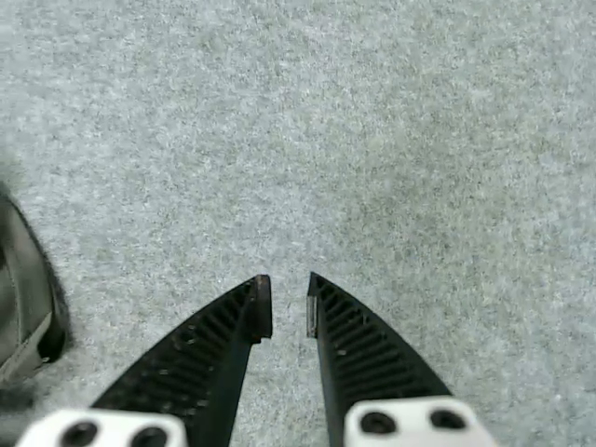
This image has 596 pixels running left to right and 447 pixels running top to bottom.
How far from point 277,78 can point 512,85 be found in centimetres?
16.2

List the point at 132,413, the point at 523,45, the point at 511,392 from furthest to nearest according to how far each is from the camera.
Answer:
the point at 523,45
the point at 511,392
the point at 132,413

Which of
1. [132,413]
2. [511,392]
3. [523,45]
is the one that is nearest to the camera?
[132,413]

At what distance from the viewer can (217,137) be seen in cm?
27.5

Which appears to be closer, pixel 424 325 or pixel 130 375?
pixel 130 375

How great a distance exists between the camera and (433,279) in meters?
0.27

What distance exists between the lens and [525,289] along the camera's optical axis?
0.27 meters

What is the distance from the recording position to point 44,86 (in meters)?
0.28

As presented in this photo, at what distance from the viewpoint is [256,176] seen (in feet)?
0.89

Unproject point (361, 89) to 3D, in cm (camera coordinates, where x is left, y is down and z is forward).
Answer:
(-5.1, -8.7, 28.6)

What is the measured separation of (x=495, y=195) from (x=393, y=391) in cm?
23.2

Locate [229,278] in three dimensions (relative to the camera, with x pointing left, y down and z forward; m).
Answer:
(0.035, 0.037, 0.259)

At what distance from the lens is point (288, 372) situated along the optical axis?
0.823 ft

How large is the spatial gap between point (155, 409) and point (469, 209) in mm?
246

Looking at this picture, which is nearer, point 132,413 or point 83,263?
point 132,413

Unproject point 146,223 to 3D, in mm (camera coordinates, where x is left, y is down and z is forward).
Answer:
(87, 2, 263)

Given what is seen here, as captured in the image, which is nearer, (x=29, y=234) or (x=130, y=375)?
(x=130, y=375)

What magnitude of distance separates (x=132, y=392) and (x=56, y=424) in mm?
15

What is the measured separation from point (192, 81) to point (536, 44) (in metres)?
0.24

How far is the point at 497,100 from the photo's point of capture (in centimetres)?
28.9

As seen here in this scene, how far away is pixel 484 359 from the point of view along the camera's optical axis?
25.9 centimetres

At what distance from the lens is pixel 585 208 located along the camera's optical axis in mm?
281

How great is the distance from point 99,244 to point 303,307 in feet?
0.43
